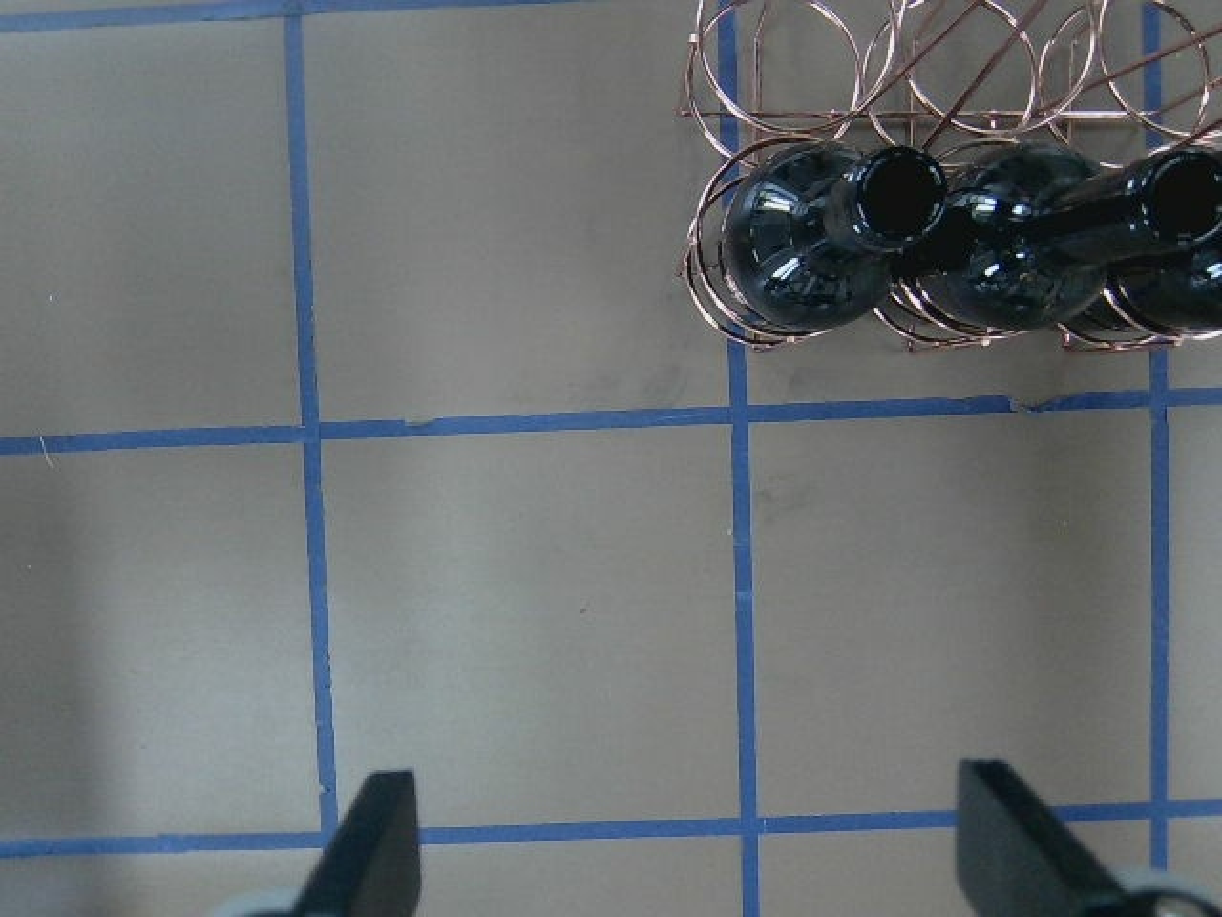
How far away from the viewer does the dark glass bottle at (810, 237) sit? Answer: The camera's distance to the dark glass bottle at (810, 237) comes out to 31.8 cm.
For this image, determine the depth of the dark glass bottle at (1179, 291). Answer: From where the picture was taken, the dark glass bottle at (1179, 291) is about 35.3 cm away.
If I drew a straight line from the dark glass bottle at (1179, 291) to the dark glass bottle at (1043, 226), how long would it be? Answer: The distance of the dark glass bottle at (1179, 291) from the dark glass bottle at (1043, 226) is about 8.6 cm.
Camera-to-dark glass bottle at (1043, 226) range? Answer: The z-distance from the camera to the dark glass bottle at (1043, 226) is 31.3 cm.
